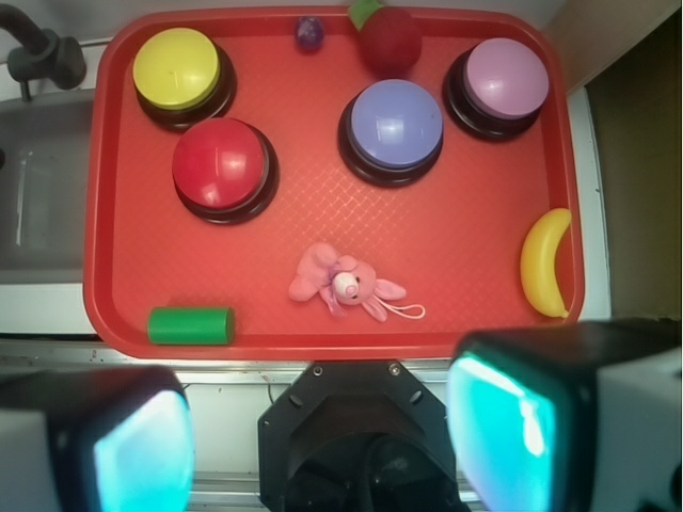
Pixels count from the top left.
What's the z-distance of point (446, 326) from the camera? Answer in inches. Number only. 11.1
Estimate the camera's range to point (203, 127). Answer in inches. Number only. 10.2
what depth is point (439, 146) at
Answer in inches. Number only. 10.8
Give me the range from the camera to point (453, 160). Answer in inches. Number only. 11.6
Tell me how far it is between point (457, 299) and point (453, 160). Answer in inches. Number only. 4.6
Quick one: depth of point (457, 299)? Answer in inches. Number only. 11.2
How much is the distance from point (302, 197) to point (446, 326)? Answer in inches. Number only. 6.2
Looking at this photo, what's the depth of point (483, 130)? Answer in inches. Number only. 11.3
